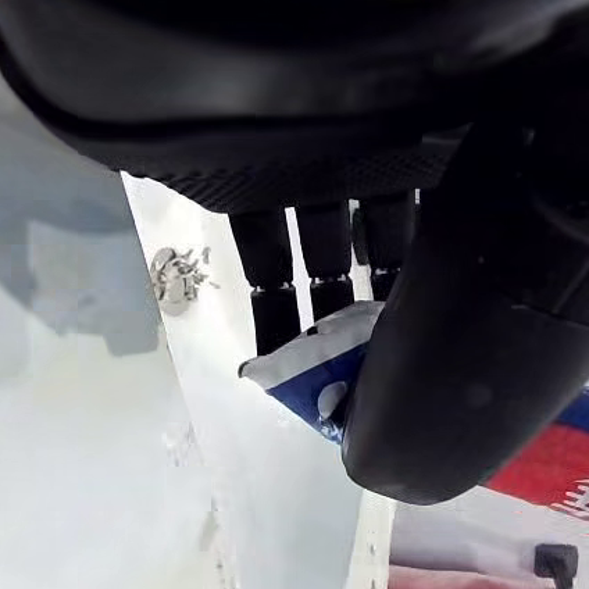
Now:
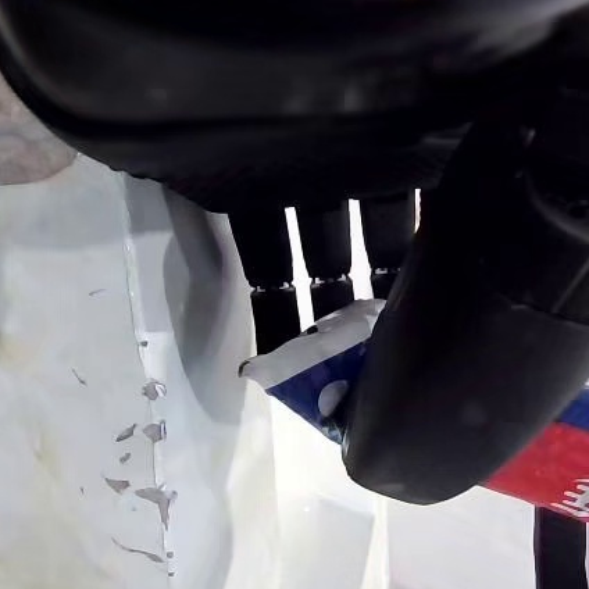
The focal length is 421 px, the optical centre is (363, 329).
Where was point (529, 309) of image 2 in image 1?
on the gripper
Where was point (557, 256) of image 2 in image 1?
on the gripper
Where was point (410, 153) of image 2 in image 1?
on the gripper
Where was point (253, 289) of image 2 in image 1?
on the gripper
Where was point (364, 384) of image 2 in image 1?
on the gripper
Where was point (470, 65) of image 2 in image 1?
on the gripper
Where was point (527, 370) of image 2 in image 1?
on the gripper
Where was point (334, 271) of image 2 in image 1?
on the gripper
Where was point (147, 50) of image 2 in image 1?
on the gripper
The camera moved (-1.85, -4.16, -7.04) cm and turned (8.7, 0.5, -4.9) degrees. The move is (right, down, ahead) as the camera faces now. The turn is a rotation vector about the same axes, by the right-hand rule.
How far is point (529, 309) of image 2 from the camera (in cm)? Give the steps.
Same point in image 1: it moves with the camera, so can't triangulate
Estimated depth ~ 4.3 cm
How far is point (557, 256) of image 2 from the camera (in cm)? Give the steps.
Same point in image 1: it moves with the camera, so can't triangulate
Estimated depth ~ 3.9 cm
